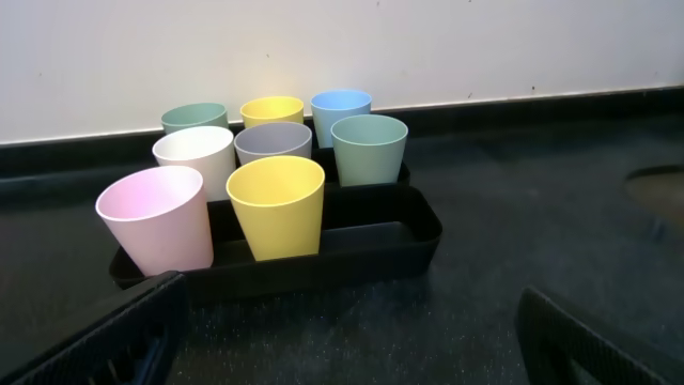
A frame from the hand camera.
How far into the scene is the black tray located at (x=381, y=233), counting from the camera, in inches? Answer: Estimated at 13.2 in.
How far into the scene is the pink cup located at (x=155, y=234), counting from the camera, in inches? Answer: Estimated at 9.4 in.
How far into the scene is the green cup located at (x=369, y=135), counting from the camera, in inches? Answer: Estimated at 14.7 in.
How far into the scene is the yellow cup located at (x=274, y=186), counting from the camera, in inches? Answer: Estimated at 11.9 in.
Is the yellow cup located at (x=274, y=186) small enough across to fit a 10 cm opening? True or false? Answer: True.
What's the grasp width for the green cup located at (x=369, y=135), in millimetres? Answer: Around 66 mm, I'd say.
